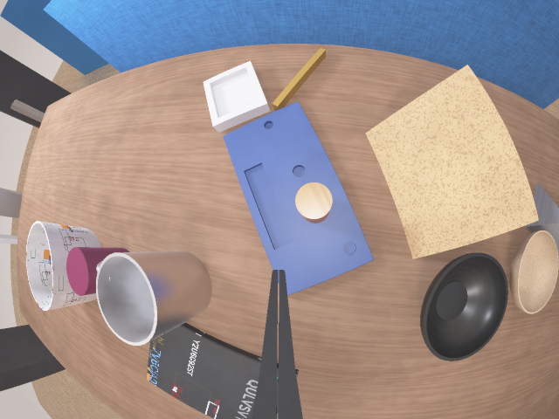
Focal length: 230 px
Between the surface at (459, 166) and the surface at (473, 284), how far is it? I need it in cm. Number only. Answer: 13.9
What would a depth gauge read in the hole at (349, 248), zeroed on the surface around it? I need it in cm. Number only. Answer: 0.3
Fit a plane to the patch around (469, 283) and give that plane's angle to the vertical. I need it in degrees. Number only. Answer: 59
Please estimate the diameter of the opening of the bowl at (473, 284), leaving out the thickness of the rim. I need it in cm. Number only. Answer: 10.7
